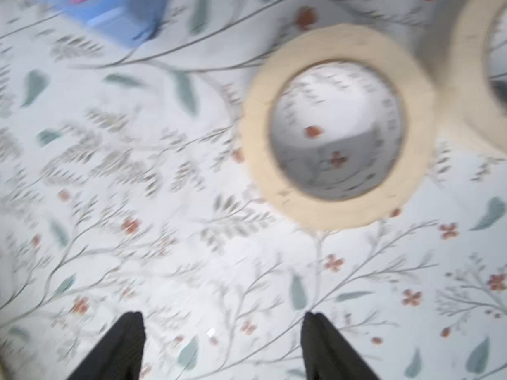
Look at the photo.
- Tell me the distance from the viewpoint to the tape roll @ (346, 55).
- The tape roll @ (346, 55) sits about 16.2cm away.
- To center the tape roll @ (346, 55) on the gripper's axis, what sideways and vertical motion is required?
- The offset is 6.9cm to the right and 7.1cm up.
